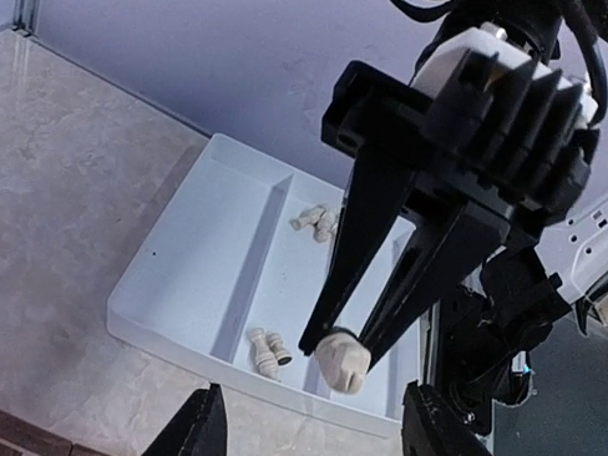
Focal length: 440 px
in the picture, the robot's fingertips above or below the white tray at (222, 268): Below.
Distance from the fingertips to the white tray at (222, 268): 32 centimetres.
